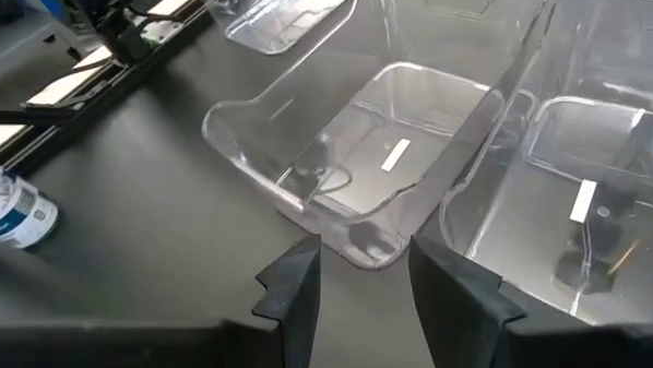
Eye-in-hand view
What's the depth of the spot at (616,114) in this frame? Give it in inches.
12.0in.
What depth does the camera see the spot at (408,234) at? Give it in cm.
28.3cm.
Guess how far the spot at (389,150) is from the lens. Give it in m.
0.350m.
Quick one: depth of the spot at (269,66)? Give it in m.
0.484m.
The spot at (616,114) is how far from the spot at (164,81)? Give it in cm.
55.6cm.
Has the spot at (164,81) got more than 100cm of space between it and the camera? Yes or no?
No.
